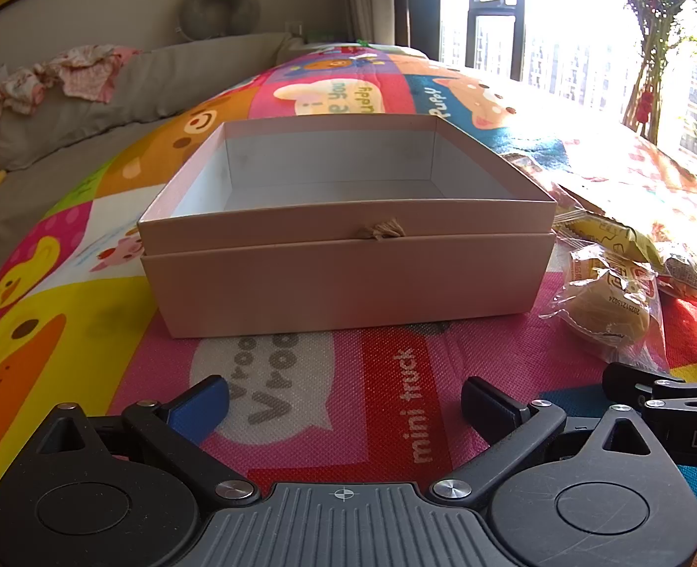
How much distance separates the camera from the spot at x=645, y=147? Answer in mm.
431

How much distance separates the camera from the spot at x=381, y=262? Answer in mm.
163

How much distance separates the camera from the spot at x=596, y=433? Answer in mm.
70

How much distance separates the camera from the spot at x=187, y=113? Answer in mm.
452

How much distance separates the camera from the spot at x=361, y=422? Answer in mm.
143

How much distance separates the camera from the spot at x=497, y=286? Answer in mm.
178

